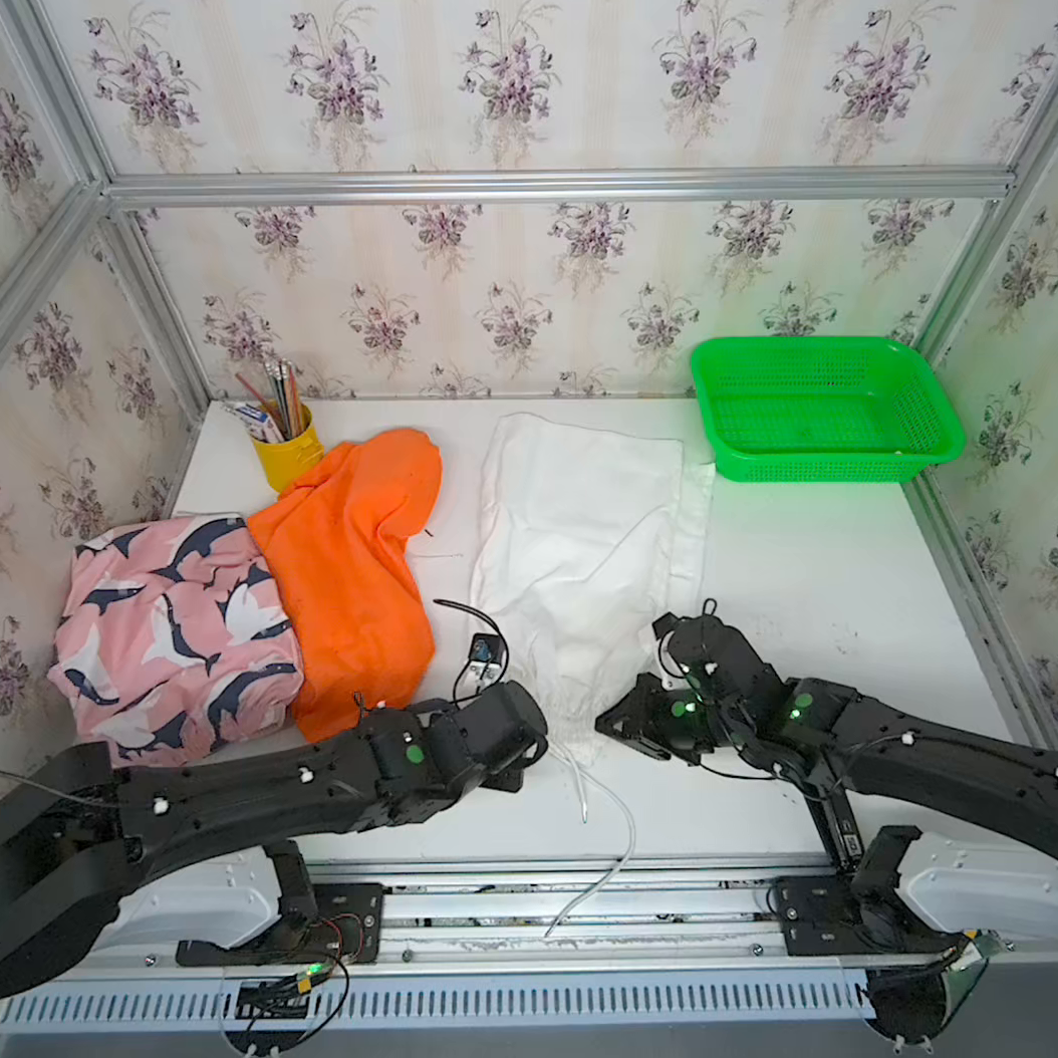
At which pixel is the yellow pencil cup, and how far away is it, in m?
(285, 462), 1.054 m
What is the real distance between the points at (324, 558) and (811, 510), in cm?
70.2
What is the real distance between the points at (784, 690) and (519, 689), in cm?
23.6
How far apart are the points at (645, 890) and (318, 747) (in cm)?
43.8
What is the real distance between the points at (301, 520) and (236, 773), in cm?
53.6
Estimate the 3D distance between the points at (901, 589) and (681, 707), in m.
0.482
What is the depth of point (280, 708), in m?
0.853
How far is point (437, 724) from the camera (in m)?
0.630
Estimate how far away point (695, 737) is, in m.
0.698
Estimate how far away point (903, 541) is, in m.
1.061
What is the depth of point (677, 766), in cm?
85.3
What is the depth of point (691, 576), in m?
1.006
